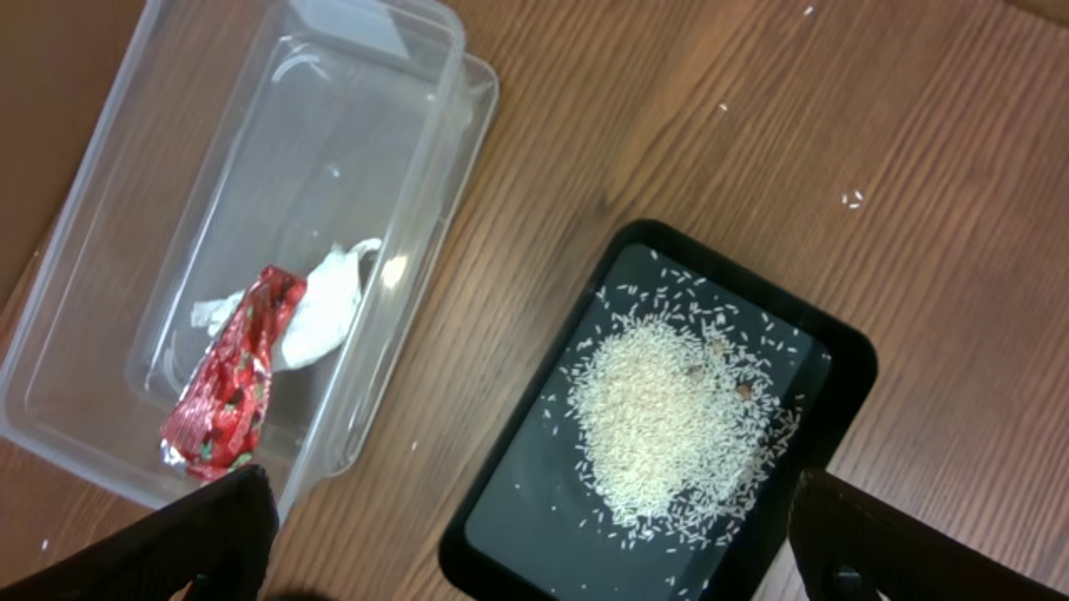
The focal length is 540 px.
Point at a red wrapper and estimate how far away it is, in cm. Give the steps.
Location: (209, 431)
Edges: (187, 474), (303, 278)
Size in pixels = sqrt((303 - 187)^2 + (474 - 278)^2) = 228 px
True size ≈ 13.4 cm
Distance from the camera = focal length * true size / size in pixels = 540 * 13.4 / 228 = 31.7 cm
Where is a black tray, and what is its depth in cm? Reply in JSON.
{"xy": [518, 553], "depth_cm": 38.2}
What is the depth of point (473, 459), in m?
0.388
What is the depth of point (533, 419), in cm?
38.5
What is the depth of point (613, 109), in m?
0.391
